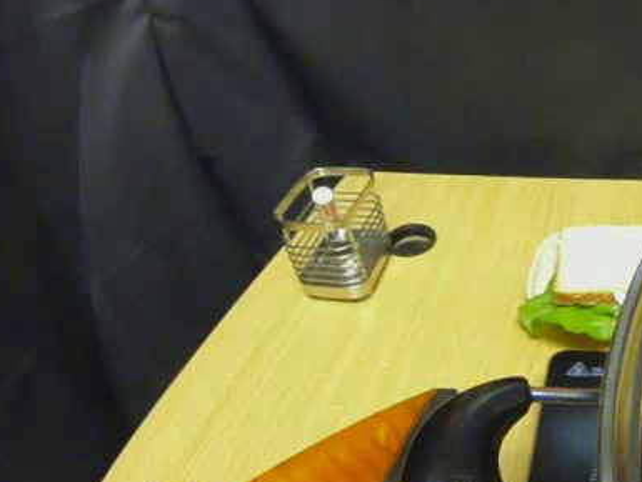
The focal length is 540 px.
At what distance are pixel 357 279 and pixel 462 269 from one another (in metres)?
0.096

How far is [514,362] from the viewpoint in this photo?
35.9 centimetres

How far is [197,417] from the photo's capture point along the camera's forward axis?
39.0 cm

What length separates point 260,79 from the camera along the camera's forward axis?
72.1cm

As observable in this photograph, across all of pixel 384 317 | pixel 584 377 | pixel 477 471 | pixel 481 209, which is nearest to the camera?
pixel 477 471

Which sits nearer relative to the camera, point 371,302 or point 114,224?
point 371,302

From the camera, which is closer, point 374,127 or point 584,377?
point 584,377

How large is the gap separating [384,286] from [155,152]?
1.311ft

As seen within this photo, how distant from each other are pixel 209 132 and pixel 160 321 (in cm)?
30.0

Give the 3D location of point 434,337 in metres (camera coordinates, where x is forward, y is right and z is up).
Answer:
(0.403, 0.084, -0.087)

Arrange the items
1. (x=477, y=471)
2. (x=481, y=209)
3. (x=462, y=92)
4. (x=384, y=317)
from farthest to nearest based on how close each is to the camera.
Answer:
(x=462, y=92) > (x=481, y=209) > (x=384, y=317) > (x=477, y=471)

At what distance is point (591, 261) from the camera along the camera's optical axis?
1.244 feet

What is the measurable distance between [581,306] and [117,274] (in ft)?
1.890

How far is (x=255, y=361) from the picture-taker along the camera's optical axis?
426 millimetres

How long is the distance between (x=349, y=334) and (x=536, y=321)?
15.0cm

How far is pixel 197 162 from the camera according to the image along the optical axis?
0.726 m

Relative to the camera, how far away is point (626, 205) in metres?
0.470

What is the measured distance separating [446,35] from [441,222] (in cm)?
25.2

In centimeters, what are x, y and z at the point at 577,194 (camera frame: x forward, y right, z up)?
(51.0, 27.1, 5.3)

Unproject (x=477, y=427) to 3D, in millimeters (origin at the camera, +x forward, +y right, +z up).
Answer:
(110, 31, -49)

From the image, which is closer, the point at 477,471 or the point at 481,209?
the point at 477,471

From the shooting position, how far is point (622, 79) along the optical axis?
485mm

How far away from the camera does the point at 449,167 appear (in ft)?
2.293
